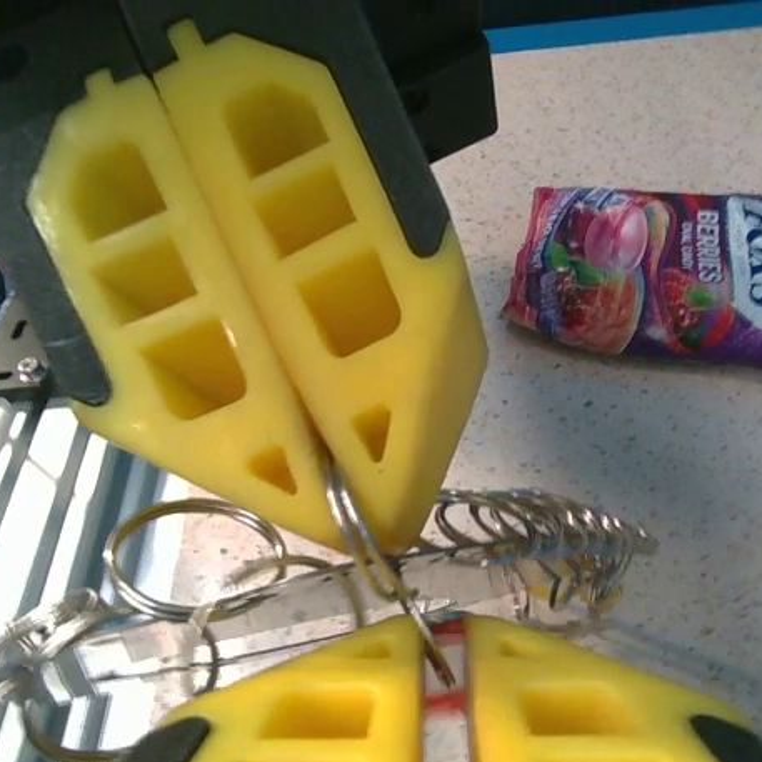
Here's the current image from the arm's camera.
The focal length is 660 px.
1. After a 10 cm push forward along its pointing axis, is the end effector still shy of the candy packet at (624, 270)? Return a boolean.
true
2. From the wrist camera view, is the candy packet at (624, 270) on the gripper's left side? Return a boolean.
false
